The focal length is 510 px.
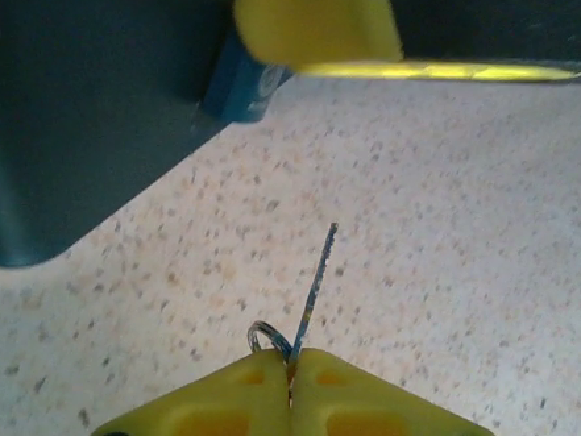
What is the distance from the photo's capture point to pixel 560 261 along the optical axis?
0.289m

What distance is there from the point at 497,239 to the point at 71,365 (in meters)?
0.213

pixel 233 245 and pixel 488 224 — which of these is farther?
pixel 488 224

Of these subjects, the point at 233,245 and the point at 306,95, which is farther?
the point at 306,95

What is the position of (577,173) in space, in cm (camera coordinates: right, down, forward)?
(20.0, -3.1, 35.7)

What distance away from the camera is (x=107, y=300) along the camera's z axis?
0.152 metres

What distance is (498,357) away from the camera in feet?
0.743

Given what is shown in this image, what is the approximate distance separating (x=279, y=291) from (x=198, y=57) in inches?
3.94

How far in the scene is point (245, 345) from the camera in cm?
16.8

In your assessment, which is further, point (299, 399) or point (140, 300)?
point (140, 300)

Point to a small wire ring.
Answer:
[268, 331]

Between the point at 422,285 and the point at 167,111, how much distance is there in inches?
5.96

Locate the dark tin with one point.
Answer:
(20, 75)

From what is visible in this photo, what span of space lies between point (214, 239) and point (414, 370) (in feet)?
0.301

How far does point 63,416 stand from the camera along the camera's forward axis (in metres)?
0.133

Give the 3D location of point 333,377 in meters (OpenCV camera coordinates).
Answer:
(0.007, 0.025, 0.082)

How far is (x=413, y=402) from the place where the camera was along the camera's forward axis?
7.4 centimetres

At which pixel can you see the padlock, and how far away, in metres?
(245, 88), 0.114 metres

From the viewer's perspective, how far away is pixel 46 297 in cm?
14.4

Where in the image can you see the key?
[320,272]

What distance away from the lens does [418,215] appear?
244 mm
